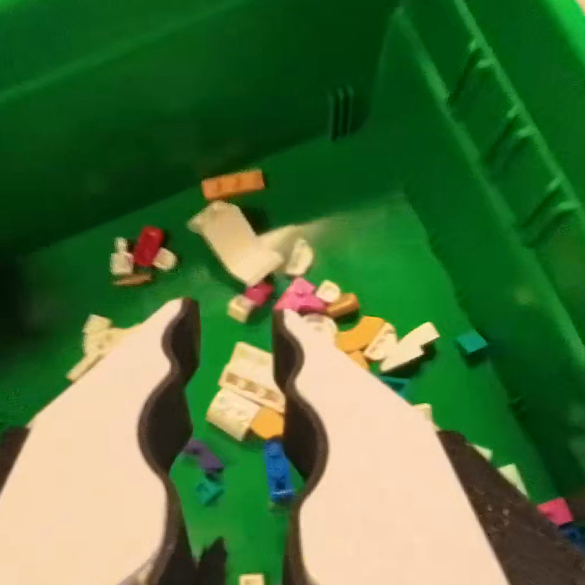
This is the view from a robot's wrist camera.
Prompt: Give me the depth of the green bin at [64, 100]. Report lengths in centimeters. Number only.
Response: 18.6

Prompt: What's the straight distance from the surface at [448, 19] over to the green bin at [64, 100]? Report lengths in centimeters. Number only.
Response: 11.8

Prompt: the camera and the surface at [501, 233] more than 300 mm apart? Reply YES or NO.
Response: NO

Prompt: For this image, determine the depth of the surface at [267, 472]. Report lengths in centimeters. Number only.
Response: 20.9

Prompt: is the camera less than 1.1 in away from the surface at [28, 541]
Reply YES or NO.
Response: NO

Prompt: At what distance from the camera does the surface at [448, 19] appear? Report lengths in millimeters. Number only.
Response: 191

